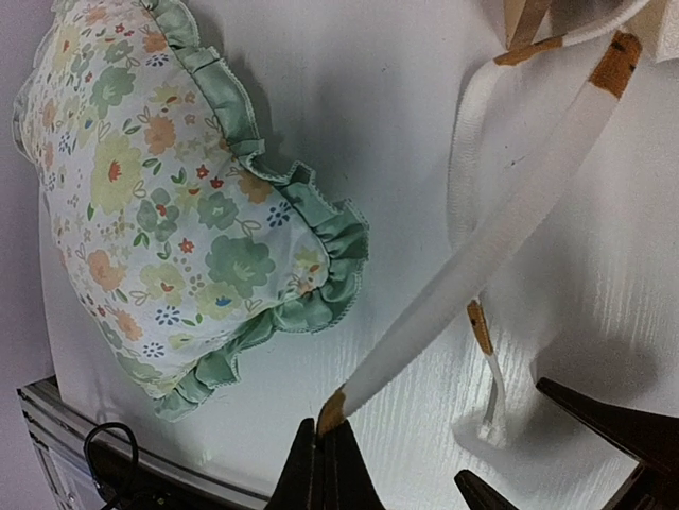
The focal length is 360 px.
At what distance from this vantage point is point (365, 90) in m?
0.159

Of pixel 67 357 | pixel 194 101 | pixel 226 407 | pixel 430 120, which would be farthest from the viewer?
pixel 67 357

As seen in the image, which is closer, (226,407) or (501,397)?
(501,397)

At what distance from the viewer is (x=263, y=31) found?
17.1 cm

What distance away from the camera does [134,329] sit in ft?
0.435

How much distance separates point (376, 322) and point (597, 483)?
0.563ft

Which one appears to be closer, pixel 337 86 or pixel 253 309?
pixel 253 309

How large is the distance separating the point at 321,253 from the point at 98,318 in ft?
0.350

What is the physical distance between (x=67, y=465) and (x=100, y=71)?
380 mm

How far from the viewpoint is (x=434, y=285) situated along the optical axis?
15.9 cm

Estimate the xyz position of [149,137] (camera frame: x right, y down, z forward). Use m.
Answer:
(-0.069, -0.043, 0.122)

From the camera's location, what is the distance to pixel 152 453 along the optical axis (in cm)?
23.2

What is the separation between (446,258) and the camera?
15.6cm

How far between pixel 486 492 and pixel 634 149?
17.7 centimetres

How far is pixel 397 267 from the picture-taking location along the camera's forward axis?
164 mm

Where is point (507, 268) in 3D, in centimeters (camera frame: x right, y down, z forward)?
(8.0, 0.9, 14.9)

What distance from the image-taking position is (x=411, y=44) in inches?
5.91

